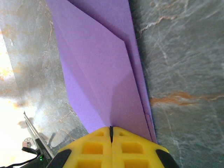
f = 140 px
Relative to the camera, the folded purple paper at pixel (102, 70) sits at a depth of 3.2 inches.
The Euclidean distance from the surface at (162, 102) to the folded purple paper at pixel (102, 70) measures 1.6 inches.
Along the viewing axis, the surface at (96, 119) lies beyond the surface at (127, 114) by 1.1 inches.
